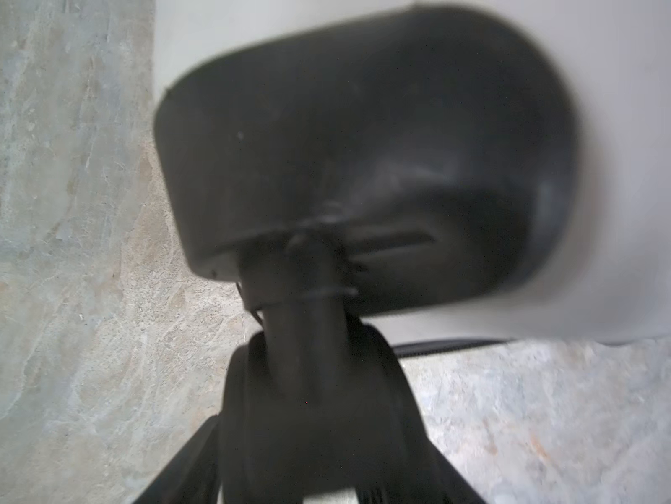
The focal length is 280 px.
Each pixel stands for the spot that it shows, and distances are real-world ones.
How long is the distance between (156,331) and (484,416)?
1.018 ft

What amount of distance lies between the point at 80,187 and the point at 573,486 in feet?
1.73

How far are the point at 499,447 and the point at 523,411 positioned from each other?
0.122 ft

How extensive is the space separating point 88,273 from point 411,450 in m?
0.31

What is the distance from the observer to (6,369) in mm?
228

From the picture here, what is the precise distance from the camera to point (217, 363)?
0.805ft

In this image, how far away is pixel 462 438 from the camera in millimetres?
259

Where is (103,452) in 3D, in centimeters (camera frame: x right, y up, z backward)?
(-21.0, -16.9, -22.7)

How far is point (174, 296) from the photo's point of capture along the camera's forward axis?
0.25 meters

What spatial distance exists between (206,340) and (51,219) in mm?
188

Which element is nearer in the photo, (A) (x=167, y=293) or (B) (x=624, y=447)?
(A) (x=167, y=293)

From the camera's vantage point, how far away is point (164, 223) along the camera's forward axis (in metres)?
0.26

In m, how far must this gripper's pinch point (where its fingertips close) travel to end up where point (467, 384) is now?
0.23

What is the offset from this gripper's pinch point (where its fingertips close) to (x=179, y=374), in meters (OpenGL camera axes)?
(-0.134, -0.049, -0.150)

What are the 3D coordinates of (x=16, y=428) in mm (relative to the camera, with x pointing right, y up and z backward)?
(-292, -150, -222)

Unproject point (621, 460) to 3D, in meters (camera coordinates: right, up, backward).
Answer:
(0.257, -0.176, -0.270)

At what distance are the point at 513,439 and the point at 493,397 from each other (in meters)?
0.04

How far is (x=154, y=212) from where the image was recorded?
258 mm

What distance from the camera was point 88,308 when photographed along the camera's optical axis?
0.792ft

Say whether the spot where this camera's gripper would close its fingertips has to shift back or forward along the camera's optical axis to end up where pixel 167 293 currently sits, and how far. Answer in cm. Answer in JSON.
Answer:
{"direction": "forward", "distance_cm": 15.9}

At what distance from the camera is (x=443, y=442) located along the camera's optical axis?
0.26 meters

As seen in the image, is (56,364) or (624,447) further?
(624,447)

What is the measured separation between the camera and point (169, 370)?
0.24 meters

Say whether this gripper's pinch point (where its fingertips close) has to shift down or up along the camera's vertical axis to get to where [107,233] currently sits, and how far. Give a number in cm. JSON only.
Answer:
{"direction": "up", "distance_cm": 7.2}
